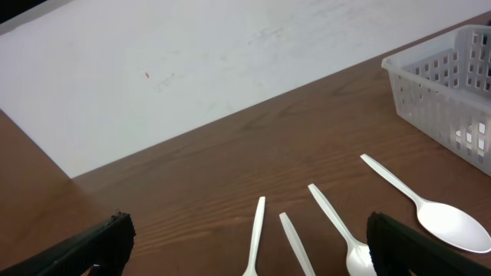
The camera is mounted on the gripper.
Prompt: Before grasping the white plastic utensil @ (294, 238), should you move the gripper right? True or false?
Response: true

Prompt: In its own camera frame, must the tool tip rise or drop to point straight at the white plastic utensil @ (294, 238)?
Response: down

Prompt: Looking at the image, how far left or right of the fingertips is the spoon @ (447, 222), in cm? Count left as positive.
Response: -18.0

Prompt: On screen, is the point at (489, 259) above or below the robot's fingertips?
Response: below

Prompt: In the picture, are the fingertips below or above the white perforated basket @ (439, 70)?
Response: below

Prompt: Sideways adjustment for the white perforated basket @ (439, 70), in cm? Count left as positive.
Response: -27.4

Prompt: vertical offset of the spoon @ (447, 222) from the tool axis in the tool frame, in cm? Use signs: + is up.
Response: -9.2

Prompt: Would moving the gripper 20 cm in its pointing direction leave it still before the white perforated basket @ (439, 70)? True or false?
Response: true

